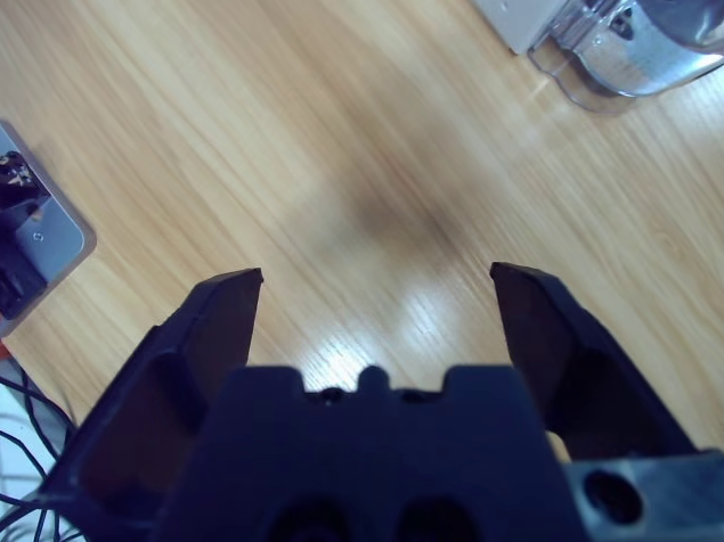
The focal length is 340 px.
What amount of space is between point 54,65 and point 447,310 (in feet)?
0.981

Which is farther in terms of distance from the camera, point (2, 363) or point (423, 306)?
point (2, 363)

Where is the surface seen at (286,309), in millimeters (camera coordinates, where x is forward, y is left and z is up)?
(222, 49, -25)

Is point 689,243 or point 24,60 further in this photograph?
point 24,60

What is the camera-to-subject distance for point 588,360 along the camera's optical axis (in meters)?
0.073

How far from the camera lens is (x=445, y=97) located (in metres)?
0.206

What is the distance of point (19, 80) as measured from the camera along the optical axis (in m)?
0.223

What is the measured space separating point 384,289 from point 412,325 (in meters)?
0.029

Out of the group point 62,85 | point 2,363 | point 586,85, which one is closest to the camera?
point 586,85

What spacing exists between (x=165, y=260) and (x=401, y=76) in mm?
188

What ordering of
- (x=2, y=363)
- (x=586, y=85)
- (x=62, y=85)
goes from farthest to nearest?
(x=2, y=363), (x=62, y=85), (x=586, y=85)

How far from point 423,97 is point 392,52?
3.1cm

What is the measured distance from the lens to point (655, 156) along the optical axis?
20.0 centimetres

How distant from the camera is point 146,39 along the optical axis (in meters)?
0.215

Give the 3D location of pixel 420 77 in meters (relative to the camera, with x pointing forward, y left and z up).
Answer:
(0.206, -0.035, 0.115)

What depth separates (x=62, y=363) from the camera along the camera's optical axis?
236mm

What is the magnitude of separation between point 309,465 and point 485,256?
0.629 ft

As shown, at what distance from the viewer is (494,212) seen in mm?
209

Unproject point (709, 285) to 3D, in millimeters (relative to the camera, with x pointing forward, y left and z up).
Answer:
(202, -220, -9)

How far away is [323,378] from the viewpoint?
0.225 m

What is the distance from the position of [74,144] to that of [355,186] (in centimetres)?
18.4

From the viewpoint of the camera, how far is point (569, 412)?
0.081m
